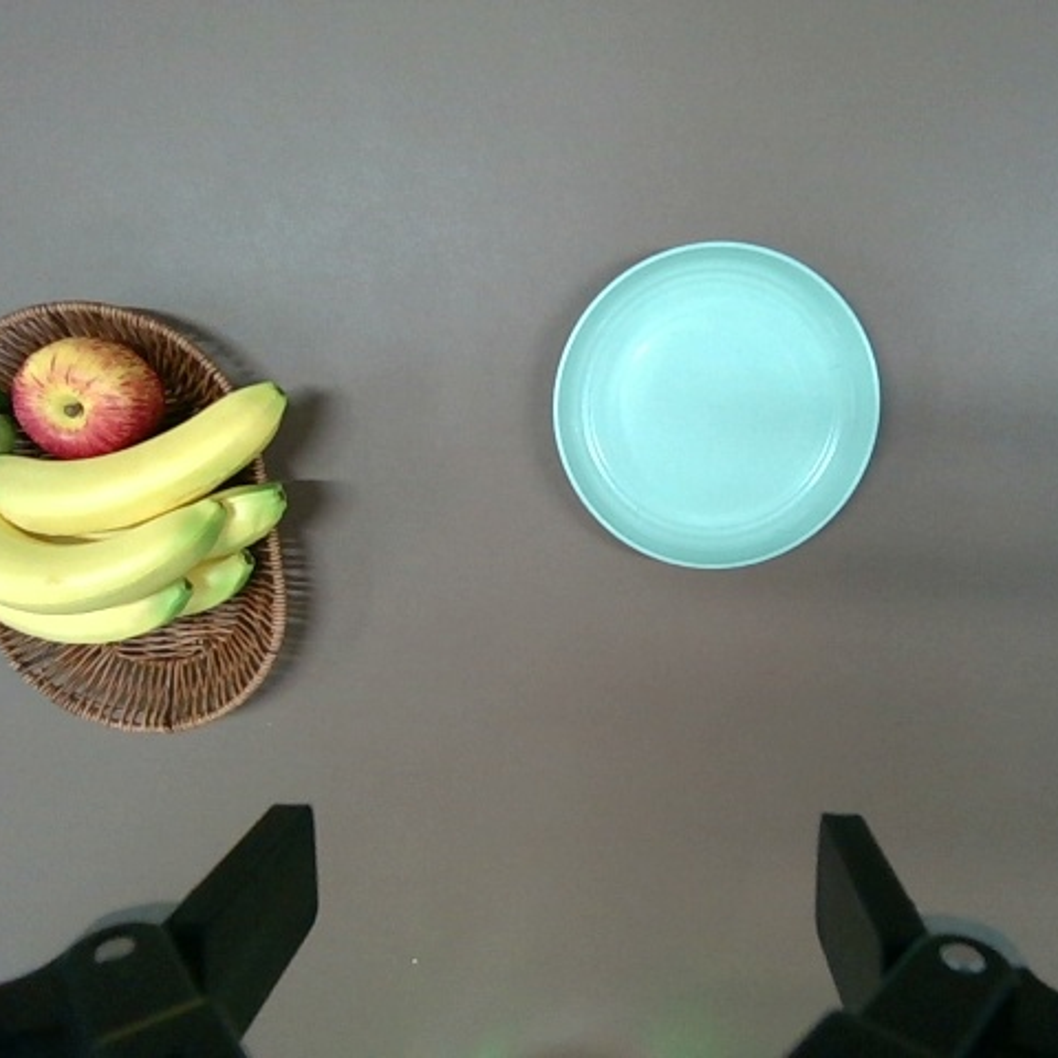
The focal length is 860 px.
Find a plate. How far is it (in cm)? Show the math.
Position in the image: (715, 406)
Endpoints: (554, 405), (878, 405)
Size in pixels = 878 - 554 = 324 px
Physical size ≈ 19.8 cm
Depth = focal length · physical size / size in pixels = 860 · 19.8 / 324 = 52.6 cm
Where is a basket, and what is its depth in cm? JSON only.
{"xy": [186, 673], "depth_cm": 58.3}
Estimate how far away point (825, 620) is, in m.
0.577
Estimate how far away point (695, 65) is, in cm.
49.5
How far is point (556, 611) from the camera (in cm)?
58.1
